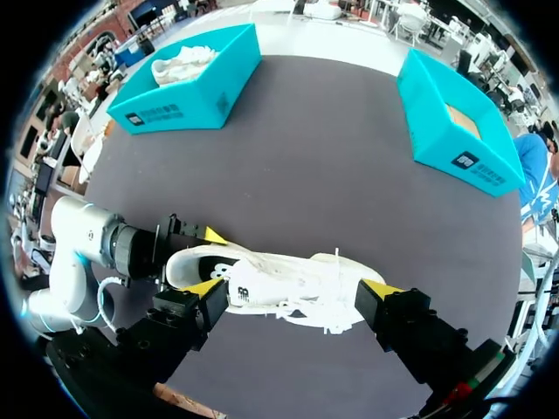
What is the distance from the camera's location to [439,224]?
0.922ft

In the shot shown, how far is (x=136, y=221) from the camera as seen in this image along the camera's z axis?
0.992 feet

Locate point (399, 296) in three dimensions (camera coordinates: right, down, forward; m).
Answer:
(0.053, 0.041, 0.074)

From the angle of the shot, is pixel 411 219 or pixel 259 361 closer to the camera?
pixel 259 361

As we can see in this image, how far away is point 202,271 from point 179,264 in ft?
0.185

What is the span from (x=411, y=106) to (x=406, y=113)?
0.031m

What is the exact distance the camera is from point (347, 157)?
315 millimetres

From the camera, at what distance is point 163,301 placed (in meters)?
0.061

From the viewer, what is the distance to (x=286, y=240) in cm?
28.6

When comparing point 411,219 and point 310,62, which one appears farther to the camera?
point 310,62

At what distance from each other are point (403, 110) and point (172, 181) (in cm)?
56.4

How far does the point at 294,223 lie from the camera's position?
29.2 cm

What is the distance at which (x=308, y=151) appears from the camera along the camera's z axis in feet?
1.050

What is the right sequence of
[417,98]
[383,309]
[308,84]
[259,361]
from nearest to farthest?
[383,309] < [259,361] < [417,98] < [308,84]

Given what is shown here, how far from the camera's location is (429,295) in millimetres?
253

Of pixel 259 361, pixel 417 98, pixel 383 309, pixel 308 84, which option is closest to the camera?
pixel 383 309

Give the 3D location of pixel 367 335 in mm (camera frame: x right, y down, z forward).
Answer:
(127, 207, 245)

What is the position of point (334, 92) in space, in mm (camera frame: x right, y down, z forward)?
(100, -287, 356)

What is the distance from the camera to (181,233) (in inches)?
9.45

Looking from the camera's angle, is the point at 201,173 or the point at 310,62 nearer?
the point at 201,173

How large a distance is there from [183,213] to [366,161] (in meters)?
0.355

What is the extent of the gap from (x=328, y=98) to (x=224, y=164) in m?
0.273

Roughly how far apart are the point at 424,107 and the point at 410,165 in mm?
130
